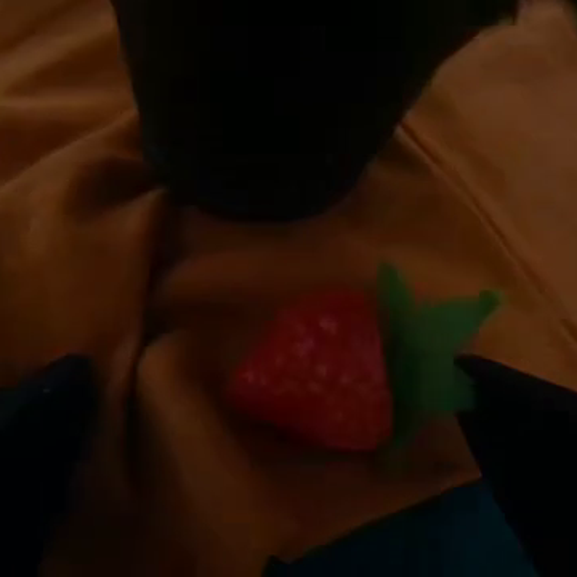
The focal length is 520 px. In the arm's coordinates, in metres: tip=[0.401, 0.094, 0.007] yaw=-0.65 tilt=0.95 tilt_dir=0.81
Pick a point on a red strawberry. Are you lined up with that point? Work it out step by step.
Red strawberry: at (327, 367)
Going straight down, the gripper lands at: (274, 384)
Error right in the image ~ 0.008 m
Error up in the image ~ -0.002 m
Image right, in the arm's axes = (cos(yaw), sin(yaw)) = (cos(-0.65), sin(-0.65)) = (0.796, -0.605)
Image up, in the arm's axes = (-sin(yaw), cos(yaw)) = (0.605, 0.796)
Move = error right * image right + error up * image up = 0.008 * (0.796, -0.605) + (-0.002) * (0.605, 0.796) = (0.005, -0.006) m
New position = tip + move = (0.401, 0.094) + (0.005, -0.006) = (0.406, 0.088) m
Distance to move = sqrt(0.005**2 + (-0.006)**2) = 0.008 m
Lined up (within 0.02 m)? 0.008 < 0.02, so yes
